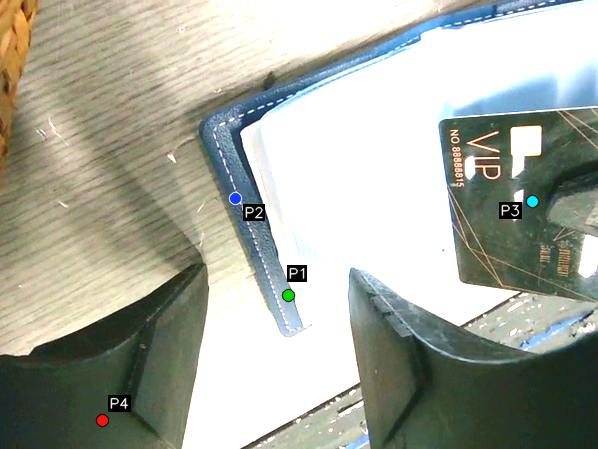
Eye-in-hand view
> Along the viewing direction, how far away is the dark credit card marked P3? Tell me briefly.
Close to 14.6 centimeters.
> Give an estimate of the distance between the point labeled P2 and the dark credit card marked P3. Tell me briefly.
I'd say 10.5 centimeters.
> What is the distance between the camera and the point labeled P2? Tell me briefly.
The camera is 13.3 centimeters from the point labeled P2.
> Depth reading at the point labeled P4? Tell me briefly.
Around 6.2 centimeters.
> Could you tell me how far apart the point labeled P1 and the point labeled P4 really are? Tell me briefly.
Roughly 10.3 centimeters in a straight line.
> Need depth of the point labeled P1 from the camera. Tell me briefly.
Close to 16.2 centimeters.
